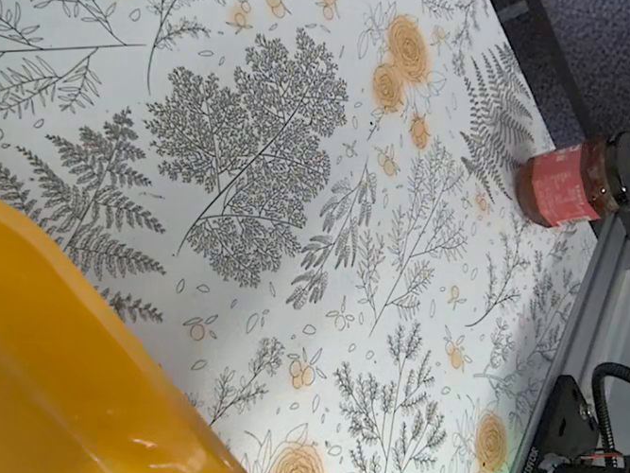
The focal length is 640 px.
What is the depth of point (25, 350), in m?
0.234
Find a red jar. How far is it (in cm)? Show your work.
Location: (585, 180)
Edge pixels: (569, 146), (592, 219)
Apparent span = √((592 − 569)² + (219 − 146)²) = 77 px
Real span ≈ 5.5 cm
Distance from the camera = focal length × real span ÷ apparent span = 640 × 5.5 ÷ 77 = 45.7 cm
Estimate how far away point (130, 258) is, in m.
0.279
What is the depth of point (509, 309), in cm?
48.8
